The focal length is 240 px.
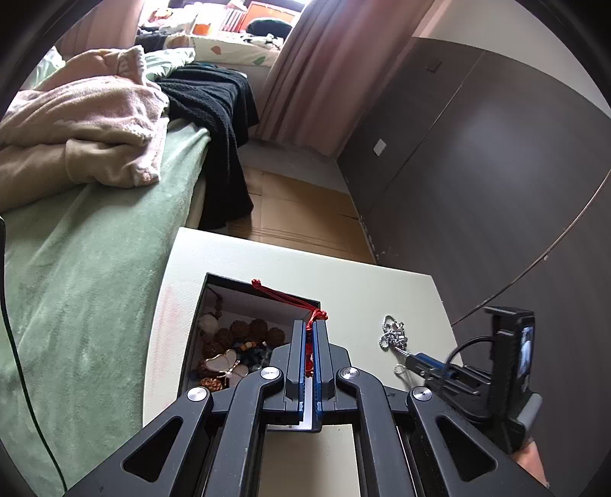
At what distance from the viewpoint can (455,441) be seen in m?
0.043

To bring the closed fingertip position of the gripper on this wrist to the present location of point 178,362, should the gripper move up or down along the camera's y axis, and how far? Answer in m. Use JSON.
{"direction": "down", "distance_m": 0.049}

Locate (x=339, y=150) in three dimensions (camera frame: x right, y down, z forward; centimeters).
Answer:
(22.9, -82.1, 152.7)

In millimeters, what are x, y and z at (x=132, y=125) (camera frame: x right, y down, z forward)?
(-272, -218, 239)

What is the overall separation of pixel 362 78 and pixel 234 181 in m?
1.084

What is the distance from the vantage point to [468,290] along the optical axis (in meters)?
0.621

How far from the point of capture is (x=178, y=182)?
31.5 cm

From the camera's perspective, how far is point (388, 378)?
0.816ft

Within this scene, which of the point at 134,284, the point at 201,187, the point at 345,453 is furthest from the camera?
the point at 201,187

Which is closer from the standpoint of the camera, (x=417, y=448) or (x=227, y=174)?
(x=417, y=448)

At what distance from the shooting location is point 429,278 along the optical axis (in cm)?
40.0

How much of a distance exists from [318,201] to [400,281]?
0.932 meters

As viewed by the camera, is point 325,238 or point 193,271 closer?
point 193,271

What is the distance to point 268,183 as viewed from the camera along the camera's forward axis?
113.9 centimetres

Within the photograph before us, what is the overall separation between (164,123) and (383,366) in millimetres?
565

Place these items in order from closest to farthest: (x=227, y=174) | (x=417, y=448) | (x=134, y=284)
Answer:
1. (x=417, y=448)
2. (x=134, y=284)
3. (x=227, y=174)

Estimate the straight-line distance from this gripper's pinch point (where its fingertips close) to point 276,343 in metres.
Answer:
0.082

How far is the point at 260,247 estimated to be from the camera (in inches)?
11.43

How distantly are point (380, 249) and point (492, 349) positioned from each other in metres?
0.978

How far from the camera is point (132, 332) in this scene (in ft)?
0.563

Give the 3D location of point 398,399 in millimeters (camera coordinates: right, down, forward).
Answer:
(32, 47, 69)

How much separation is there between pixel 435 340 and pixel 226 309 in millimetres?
306

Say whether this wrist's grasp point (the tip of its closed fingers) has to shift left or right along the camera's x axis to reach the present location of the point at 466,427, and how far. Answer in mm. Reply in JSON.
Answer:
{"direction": "right", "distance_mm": 46}

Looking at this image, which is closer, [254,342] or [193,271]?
[254,342]

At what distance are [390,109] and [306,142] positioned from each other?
0.612m

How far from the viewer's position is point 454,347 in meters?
0.320

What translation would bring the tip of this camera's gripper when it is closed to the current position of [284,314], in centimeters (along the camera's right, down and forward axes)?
(-2.1, 0.9, 7.9)
